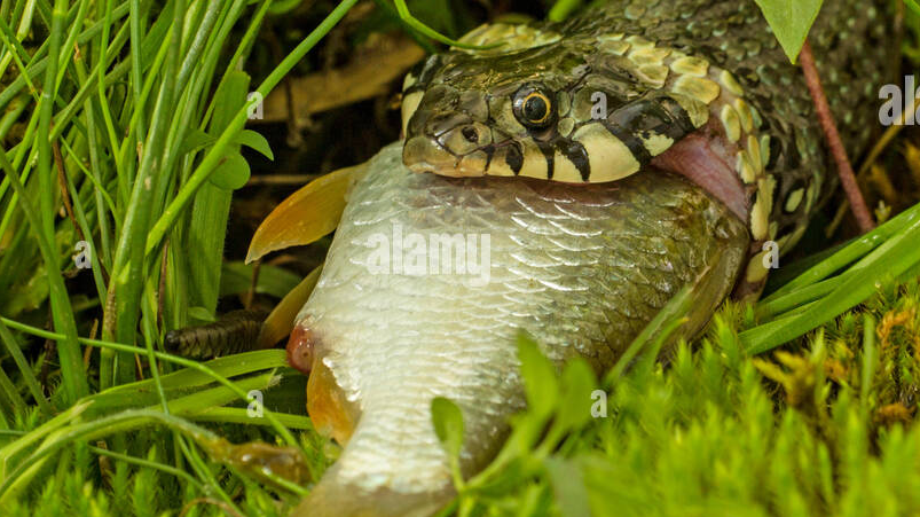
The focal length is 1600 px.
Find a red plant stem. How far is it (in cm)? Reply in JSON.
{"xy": [834, 139], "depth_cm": 19.8}
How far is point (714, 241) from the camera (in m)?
0.18
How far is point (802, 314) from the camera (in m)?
0.17
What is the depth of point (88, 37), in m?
0.18
